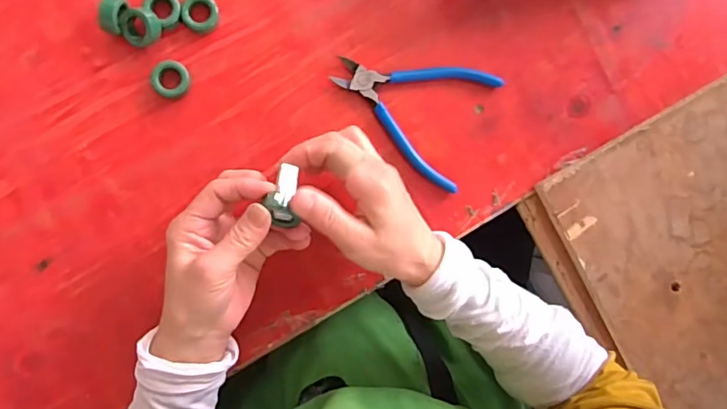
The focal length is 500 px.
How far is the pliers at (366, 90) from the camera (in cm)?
45.5
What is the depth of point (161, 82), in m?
0.422
